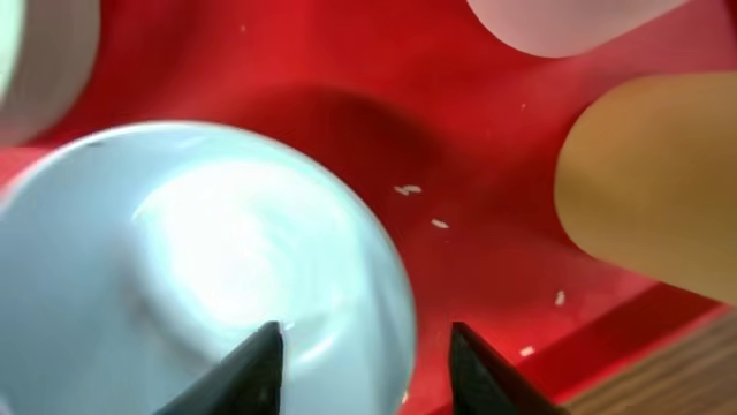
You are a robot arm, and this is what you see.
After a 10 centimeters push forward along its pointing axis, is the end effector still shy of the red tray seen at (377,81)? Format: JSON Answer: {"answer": false}
